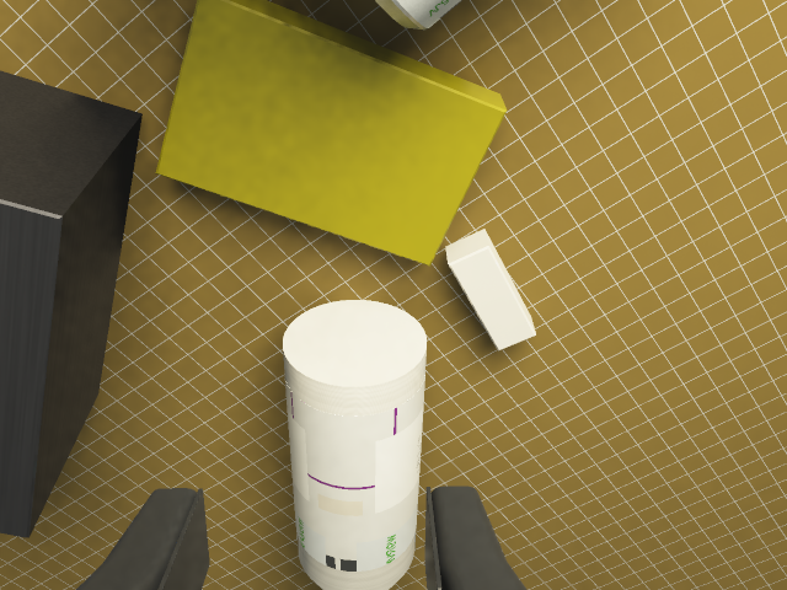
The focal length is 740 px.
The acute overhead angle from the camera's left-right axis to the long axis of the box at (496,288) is 62 deg.
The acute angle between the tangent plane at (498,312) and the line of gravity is 90 deg.
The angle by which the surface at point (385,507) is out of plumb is 63 deg.
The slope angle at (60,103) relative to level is 90 deg.
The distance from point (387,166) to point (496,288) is 7 cm.
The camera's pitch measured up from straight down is 33 deg.
